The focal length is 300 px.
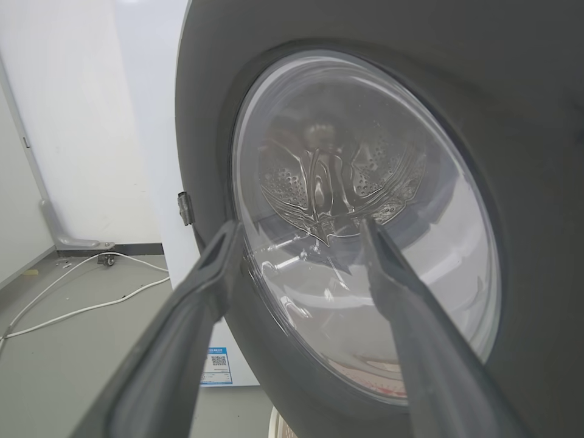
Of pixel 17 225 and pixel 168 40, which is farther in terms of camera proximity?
pixel 17 225

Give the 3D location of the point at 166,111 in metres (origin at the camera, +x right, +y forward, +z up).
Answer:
(-0.168, 0.404, 0.144)

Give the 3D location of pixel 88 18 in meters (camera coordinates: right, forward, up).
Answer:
(-0.595, 0.855, 0.585)

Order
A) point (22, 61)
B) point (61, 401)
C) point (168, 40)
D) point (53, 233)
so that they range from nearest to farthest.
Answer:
point (168, 40) < point (61, 401) < point (22, 61) < point (53, 233)

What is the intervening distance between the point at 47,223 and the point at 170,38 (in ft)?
3.566

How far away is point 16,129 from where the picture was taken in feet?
3.233

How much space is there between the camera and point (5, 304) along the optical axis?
3.196 feet

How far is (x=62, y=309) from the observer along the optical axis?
943mm

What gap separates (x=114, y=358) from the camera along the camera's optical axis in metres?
0.758

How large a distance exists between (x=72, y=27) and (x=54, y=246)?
0.772 m

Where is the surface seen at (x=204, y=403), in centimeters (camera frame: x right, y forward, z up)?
(-18.5, 64.3, -38.9)

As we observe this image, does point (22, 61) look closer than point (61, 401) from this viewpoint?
No

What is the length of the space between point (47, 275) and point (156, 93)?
3.546ft

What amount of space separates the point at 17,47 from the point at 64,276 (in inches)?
30.04

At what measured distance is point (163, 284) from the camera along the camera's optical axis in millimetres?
1034

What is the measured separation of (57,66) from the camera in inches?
36.06

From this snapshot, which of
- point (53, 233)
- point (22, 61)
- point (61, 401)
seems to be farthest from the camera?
point (53, 233)

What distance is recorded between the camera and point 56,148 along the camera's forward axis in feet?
3.382

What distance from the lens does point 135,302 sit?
3.160 ft

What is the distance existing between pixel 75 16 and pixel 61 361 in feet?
3.135

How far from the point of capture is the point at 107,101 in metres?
0.960

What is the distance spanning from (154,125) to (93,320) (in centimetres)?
75.3
